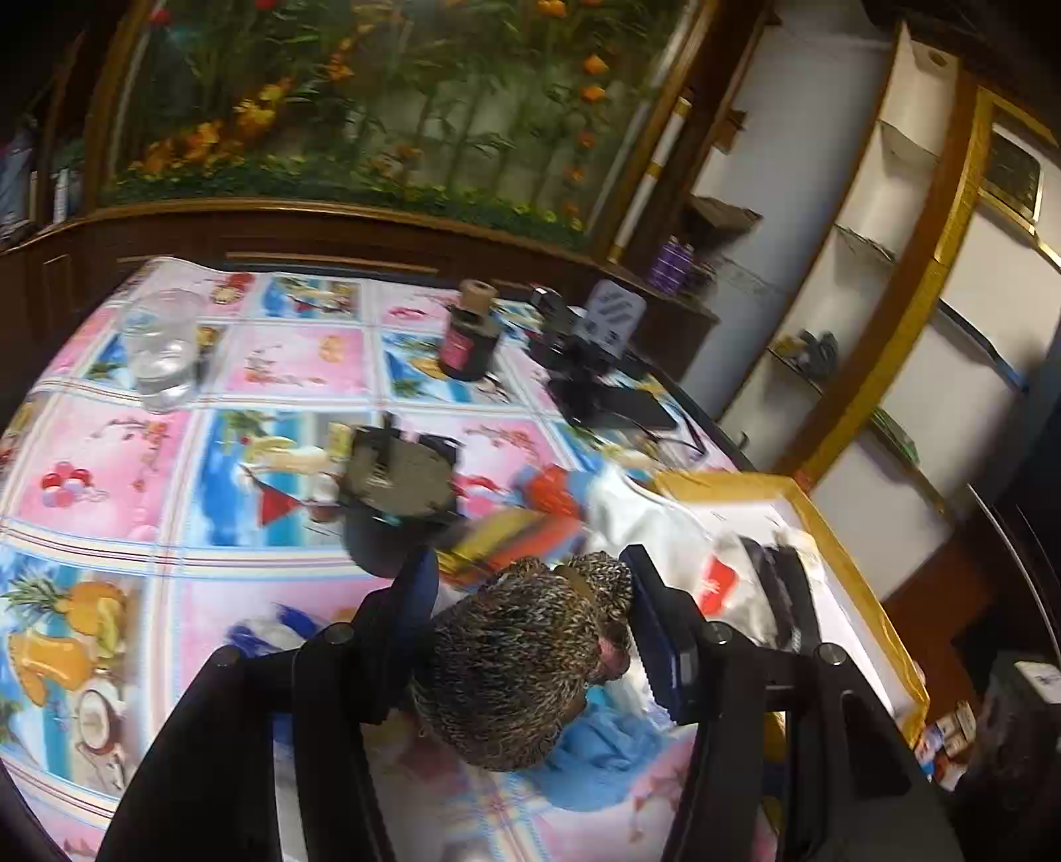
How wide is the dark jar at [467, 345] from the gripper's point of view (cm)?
5.3 cm.
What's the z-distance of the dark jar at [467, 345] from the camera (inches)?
14.6 in.
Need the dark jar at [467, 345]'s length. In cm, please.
9.8 cm.
